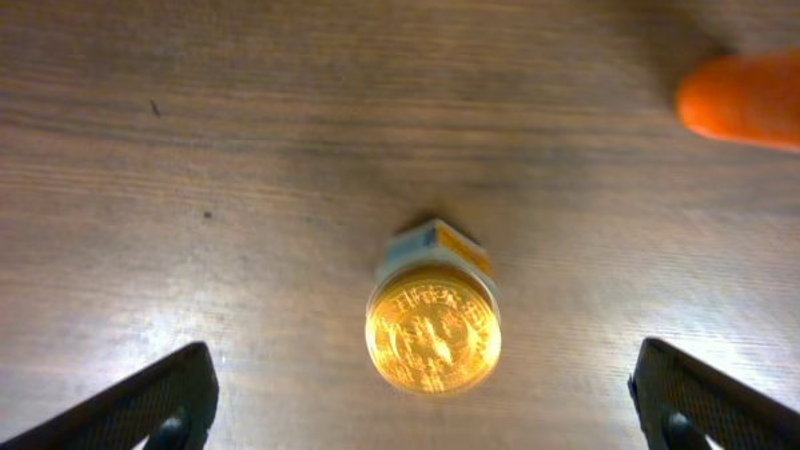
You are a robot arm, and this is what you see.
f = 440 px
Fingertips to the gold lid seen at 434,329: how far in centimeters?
Around 2.6 cm
